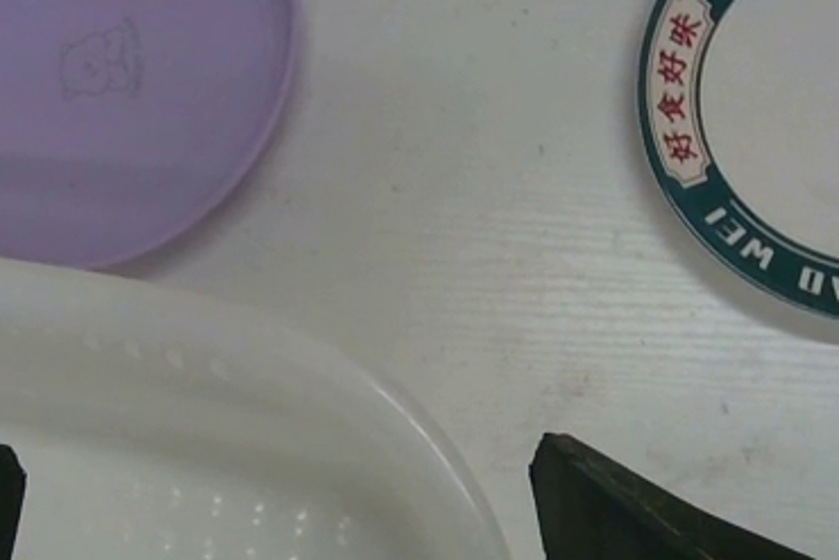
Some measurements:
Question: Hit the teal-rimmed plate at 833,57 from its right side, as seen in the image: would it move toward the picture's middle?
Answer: yes

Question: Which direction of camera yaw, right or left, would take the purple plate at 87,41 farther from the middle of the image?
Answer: right

